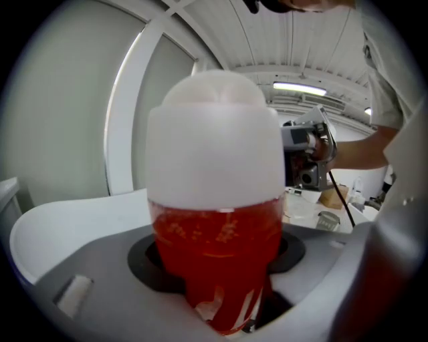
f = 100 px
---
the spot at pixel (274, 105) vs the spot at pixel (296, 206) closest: the spot at pixel (296, 206)
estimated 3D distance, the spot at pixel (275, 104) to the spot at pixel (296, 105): 0.6 m
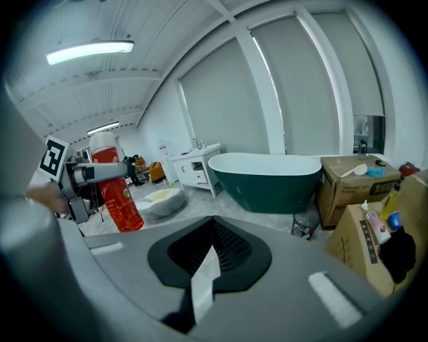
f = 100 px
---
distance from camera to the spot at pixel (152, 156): 4.2 m
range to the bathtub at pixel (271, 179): 0.8 m
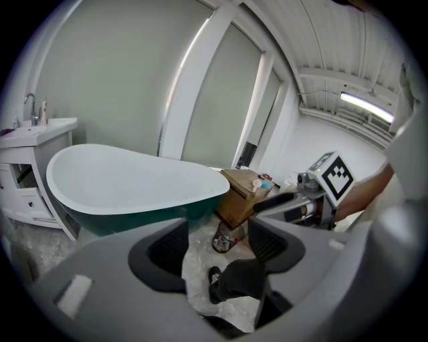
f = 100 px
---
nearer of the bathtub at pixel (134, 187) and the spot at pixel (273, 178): the bathtub at pixel (134, 187)
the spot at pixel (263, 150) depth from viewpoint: 1.9 m
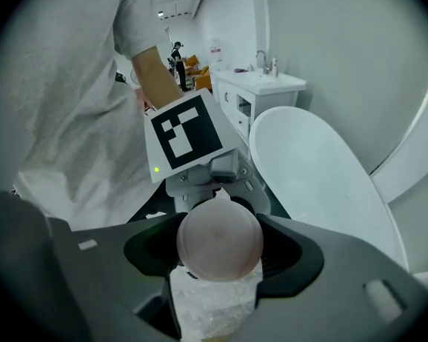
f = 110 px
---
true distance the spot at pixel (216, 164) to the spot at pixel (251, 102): 0.9 m
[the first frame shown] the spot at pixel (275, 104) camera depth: 2.4 m
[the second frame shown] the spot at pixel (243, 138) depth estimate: 1.6 m
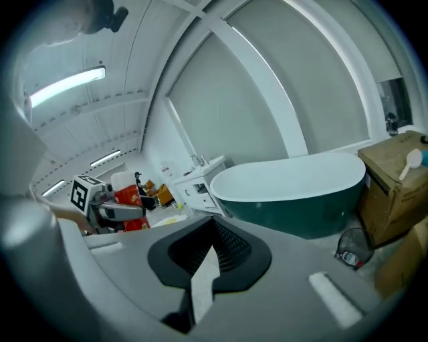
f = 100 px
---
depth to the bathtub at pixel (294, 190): 0.8 m
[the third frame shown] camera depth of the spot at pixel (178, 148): 1.0 m
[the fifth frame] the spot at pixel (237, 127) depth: 1.3 m
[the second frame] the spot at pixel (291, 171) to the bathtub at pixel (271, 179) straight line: 0.5 m
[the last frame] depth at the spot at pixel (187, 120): 1.8 m
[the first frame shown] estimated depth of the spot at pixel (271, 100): 2.5 m
